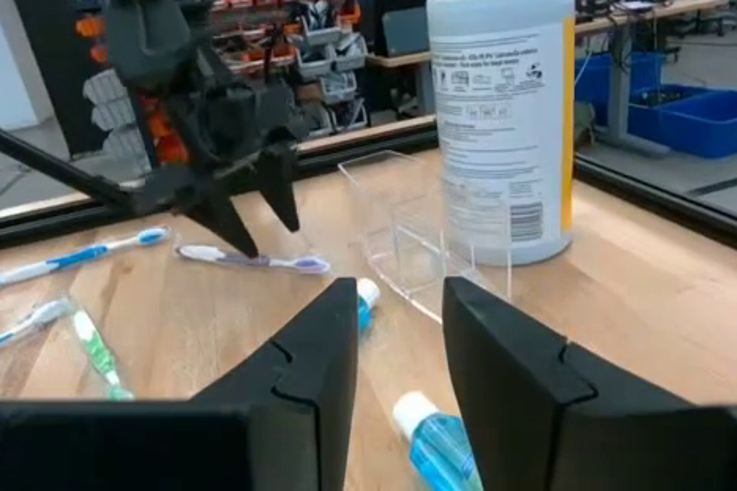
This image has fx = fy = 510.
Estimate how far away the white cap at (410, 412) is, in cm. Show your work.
True span ≈ 2.1 cm
Edges: (398, 426), (425, 397)
Apparent span = √((425 − 398)² + (426 − 397)²) = 40 px
Depth = focal length × true span / apparent span = 510 × 2.1 / 40 = 26.8 cm
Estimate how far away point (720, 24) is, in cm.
513.6
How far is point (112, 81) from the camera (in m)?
2.529
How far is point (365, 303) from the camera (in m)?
0.377
